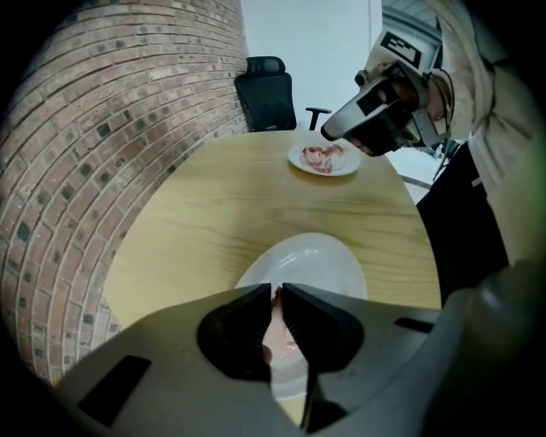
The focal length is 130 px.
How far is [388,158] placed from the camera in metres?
0.243

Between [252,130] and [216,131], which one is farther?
[252,130]

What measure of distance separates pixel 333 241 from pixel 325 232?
26 millimetres

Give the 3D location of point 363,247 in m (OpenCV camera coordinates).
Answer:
(0.111, 0.035, 0.140)

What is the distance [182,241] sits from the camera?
0.180 m

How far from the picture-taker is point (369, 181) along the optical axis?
202 millimetres

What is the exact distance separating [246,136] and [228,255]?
415mm

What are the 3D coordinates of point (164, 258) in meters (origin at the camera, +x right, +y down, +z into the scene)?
(-0.180, 0.063, 0.167)

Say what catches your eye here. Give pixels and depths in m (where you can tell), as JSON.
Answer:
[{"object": "round white plate", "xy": [328, 257], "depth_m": 0.131}, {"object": "black office chair", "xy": [269, 90]}, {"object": "pale pink shrimp", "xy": [275, 323]}]

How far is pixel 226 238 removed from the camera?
0.174 meters

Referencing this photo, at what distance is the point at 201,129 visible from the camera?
570 mm

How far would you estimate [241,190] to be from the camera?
0.747 ft

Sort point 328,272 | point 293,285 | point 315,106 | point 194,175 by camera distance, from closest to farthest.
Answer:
1. point 293,285
2. point 328,272
3. point 194,175
4. point 315,106

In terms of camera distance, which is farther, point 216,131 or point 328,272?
point 216,131

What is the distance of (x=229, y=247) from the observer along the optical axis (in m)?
0.165

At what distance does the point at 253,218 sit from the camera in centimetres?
18.8

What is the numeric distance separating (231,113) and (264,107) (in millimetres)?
279
